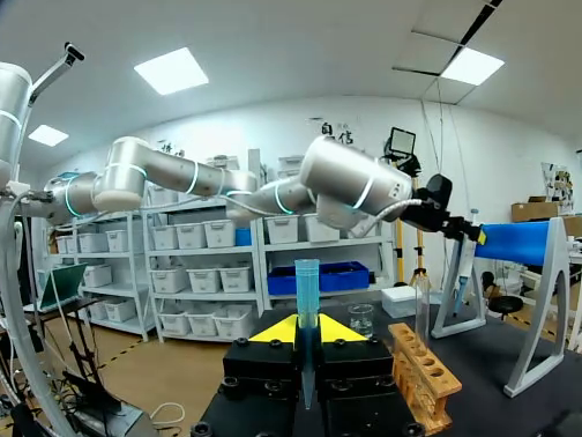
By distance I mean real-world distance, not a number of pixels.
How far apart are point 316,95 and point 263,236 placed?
1771 mm

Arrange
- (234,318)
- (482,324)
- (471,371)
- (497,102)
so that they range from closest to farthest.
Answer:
(471,371), (482,324), (234,318), (497,102)

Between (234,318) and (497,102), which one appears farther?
(497,102)

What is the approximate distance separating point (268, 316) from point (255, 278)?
49.42 inches

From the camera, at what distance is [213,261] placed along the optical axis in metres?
2.55

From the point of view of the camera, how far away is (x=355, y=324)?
543mm

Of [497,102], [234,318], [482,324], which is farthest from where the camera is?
[497,102]

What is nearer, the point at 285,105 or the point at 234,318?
the point at 234,318

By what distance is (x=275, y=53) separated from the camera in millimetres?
1858

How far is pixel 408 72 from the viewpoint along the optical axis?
203.3 cm

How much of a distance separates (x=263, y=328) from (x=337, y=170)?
20.94 inches

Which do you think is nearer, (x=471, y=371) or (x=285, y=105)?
(x=471, y=371)

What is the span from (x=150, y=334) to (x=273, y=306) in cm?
154.7

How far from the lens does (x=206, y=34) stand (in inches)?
57.52

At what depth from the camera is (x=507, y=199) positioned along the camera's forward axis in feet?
7.73

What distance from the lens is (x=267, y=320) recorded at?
0.76 m

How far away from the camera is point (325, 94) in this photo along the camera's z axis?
8.579ft

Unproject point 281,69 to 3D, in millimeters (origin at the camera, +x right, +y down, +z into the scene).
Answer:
(-123, -1481, 2112)

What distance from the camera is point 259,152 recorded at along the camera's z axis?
2.10 meters

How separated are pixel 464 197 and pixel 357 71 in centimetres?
194.7

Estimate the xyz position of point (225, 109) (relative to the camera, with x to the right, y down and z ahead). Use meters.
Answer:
(-0.824, -1.352, 2.739)

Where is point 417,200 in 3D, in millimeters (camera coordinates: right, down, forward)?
(208, -32, 364)

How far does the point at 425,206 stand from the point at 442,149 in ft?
9.16
